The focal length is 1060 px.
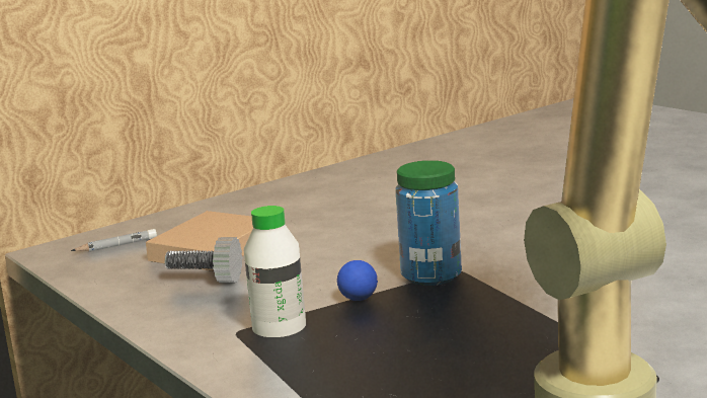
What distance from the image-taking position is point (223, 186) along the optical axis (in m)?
1.42

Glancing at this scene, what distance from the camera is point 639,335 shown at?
3.048ft

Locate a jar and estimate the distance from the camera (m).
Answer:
(428, 222), 1.040 m

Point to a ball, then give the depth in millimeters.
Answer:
(357,280), 1021 millimeters

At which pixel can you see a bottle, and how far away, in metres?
[273,275], 0.959 metres

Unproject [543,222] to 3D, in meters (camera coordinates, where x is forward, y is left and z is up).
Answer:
(0.757, -0.135, -0.017)

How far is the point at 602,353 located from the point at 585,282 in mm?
66

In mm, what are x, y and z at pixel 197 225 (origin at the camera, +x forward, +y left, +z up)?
(1229, 181, -30)

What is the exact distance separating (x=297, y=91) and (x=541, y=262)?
2.450 feet

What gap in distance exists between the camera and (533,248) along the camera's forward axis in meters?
0.78

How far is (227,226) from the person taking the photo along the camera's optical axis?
1218 mm

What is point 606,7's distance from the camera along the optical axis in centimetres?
66.7

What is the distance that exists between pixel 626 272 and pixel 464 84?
924 mm

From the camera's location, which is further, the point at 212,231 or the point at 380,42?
the point at 380,42

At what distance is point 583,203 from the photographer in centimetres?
73.1

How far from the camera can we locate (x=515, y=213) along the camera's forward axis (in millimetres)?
1261

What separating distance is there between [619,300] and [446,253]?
0.31m

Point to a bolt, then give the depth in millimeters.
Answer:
(217, 259), 1091 millimeters

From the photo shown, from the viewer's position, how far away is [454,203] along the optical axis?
1.05m

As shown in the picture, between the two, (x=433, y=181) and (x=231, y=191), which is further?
(x=231, y=191)

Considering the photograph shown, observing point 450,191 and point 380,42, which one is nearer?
point 450,191
